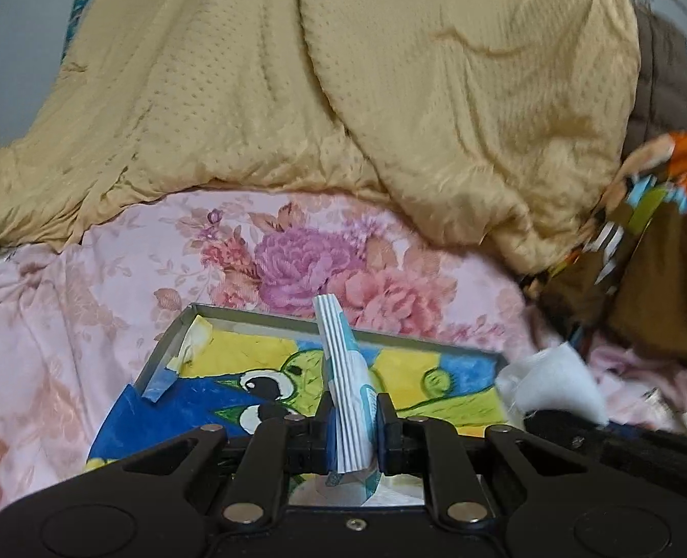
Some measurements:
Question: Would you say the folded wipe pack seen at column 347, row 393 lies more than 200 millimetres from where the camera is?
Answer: No.

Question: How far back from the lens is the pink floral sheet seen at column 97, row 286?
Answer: About 366 millimetres.

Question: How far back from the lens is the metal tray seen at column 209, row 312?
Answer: About 384 millimetres.

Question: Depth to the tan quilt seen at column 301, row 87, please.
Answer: About 607 millimetres.

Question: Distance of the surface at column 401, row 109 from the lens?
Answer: About 625 millimetres.

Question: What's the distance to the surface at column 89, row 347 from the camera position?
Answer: About 300 millimetres.

